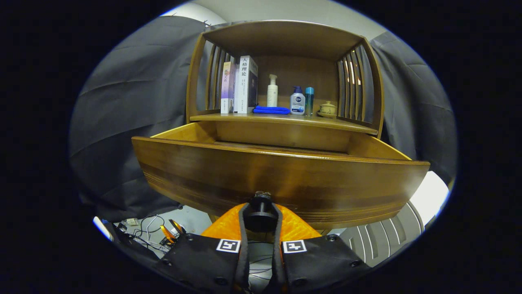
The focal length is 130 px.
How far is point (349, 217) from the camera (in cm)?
14.1
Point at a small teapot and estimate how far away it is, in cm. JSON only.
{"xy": [327, 109], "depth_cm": 49.1}
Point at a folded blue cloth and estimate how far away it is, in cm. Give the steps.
Position in the image: (271, 109)
Edges: (253, 109), (290, 111)
Span in the image = sqrt((290 - 253)^2 + (111 - 109)^2) = 37 px
Real span ≈ 13.6 cm
Depth = focal length * real span / span in the image = 130 * 13.6 / 37 = 47.8 cm
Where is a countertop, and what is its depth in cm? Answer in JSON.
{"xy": [286, 119], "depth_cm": 30.1}
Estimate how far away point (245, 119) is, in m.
0.312
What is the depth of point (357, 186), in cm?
12.1
